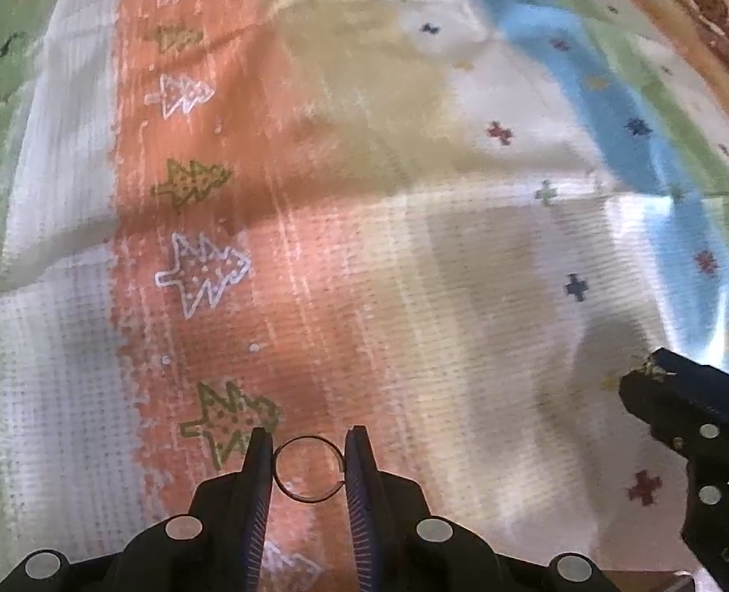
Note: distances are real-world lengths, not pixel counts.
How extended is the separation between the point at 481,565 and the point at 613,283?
218 millimetres

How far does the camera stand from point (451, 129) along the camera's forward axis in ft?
0.868

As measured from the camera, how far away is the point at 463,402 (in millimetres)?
200

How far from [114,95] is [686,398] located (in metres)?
0.324

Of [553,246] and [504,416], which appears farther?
[553,246]

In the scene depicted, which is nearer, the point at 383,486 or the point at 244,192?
the point at 383,486

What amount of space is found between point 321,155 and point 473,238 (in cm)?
9.0

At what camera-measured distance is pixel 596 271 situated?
241 millimetres

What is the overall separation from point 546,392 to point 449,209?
102 mm

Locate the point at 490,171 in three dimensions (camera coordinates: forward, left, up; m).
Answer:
(0.248, -0.072, 0.070)

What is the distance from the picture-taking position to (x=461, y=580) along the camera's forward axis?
2.44 inches

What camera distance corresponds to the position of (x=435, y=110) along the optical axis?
0.882ft

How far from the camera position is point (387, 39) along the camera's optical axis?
296 millimetres

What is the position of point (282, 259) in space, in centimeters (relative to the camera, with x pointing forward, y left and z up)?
(20.5, 3.6, 1.7)

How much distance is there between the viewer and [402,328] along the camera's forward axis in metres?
0.209

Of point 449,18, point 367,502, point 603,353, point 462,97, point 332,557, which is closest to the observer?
point 367,502

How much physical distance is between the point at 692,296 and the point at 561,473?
0.165m

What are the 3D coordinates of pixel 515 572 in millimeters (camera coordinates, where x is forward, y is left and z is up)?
(69, -29, -48)

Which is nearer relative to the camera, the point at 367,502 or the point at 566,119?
the point at 367,502

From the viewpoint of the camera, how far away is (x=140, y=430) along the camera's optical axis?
0.541ft

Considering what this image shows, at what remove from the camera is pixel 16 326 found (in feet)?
0.532

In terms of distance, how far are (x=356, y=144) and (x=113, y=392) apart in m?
0.175

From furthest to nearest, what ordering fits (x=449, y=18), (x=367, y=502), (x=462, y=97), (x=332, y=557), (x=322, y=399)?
(x=449, y=18), (x=462, y=97), (x=322, y=399), (x=332, y=557), (x=367, y=502)
